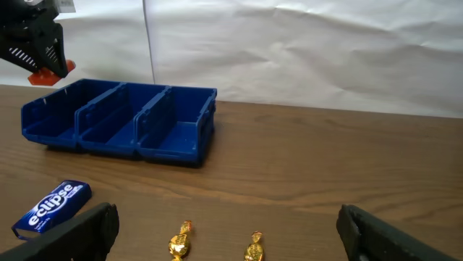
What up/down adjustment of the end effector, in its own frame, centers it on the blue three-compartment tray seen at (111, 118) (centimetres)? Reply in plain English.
The up/down offset of the blue three-compartment tray seen at (111, 118) from the tool axis, in the gripper's frame, is 11.4 cm down.
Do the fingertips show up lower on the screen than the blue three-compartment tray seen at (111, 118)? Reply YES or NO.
YES.
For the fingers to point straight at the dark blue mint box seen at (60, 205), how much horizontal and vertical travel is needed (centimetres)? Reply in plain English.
Needs 20.5 cm to the left and 13.5 cm down to point at the dark blue mint box seen at (60, 205).
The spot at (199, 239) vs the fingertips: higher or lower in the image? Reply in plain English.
The spot at (199, 239) is lower in the image.
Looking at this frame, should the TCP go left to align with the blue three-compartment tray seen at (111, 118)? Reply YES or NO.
YES
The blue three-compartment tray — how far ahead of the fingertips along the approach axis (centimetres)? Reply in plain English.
Roughly 32.9 cm ahead of the tips.
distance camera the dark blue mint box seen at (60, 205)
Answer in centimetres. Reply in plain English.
I'd estimate 28.0 cm.
